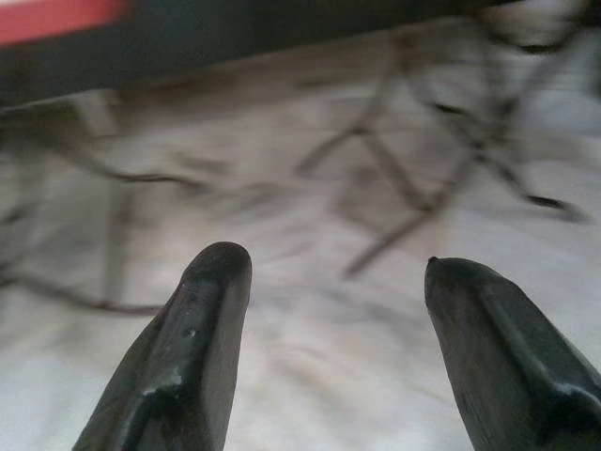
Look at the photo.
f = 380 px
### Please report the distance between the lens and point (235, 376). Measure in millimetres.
83

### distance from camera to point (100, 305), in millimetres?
902

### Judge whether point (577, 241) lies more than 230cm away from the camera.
no

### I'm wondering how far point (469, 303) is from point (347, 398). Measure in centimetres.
79.1

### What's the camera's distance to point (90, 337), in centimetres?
87.4

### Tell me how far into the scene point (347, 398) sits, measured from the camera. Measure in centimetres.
79.0

